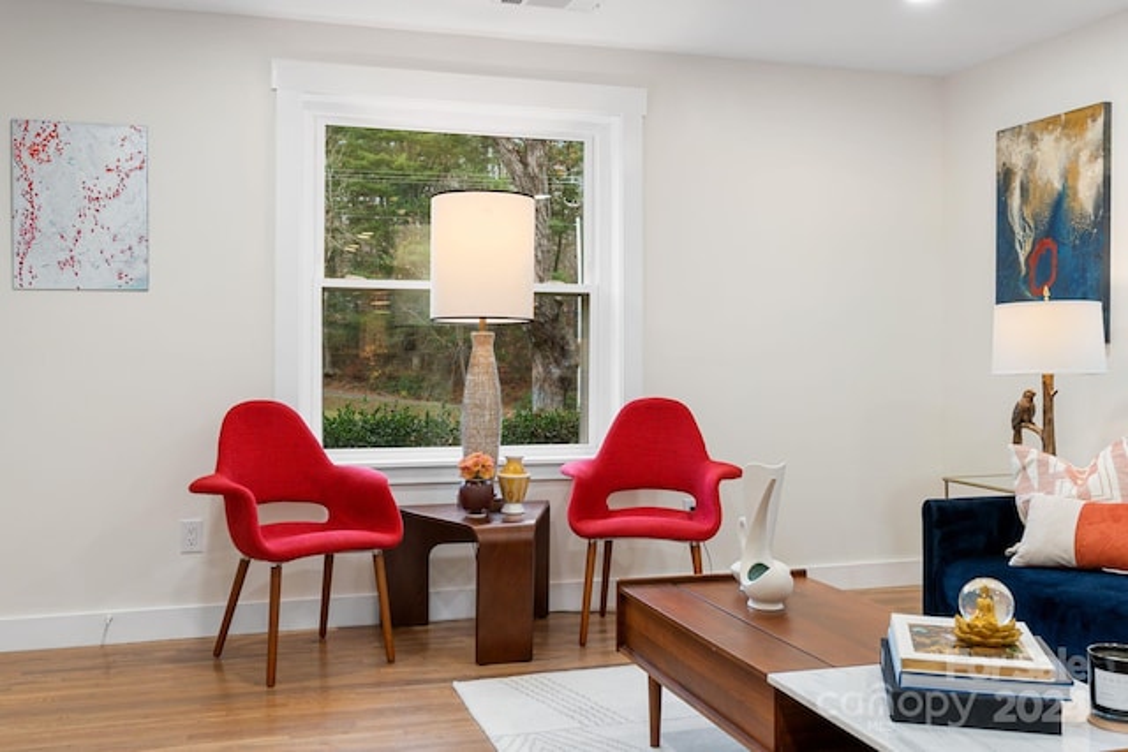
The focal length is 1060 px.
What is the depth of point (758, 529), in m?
2.71
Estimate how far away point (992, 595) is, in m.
2.03
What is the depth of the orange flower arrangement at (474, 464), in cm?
390.8
